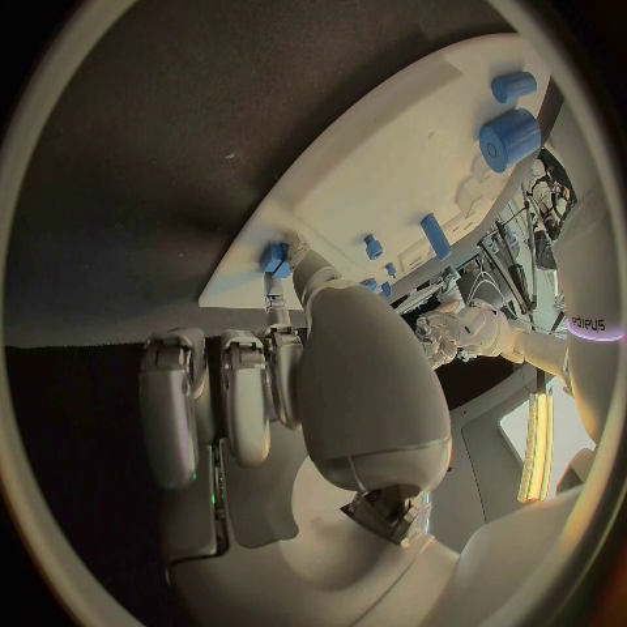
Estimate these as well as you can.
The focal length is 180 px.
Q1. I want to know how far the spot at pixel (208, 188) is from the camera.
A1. ~7.4 centimetres

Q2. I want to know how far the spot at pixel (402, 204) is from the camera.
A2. ~11.8 centimetres

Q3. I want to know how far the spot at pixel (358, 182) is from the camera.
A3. ~8.5 centimetres

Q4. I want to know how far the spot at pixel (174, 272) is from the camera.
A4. ~10.5 centimetres

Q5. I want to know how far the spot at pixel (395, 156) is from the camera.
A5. ~7.6 centimetres

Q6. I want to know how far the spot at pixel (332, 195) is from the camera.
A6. ~8.7 centimetres

